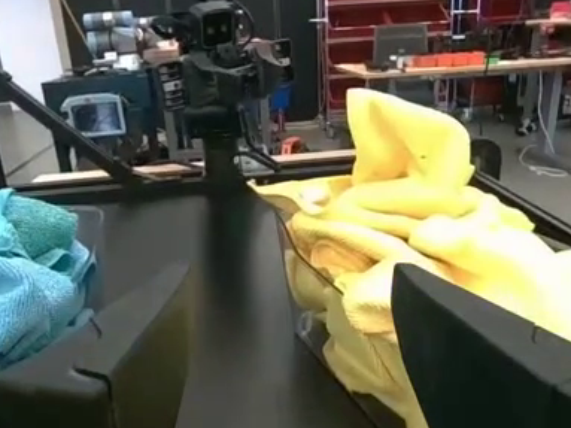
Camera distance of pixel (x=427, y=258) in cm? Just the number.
29.5
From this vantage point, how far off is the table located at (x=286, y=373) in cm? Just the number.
36.0
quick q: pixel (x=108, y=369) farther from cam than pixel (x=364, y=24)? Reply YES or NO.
NO.
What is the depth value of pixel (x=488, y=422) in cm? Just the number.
7.5
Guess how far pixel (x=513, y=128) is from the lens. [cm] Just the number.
427.4
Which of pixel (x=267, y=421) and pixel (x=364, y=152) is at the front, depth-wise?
pixel (x=267, y=421)
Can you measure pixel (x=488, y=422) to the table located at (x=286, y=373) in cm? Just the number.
29.9
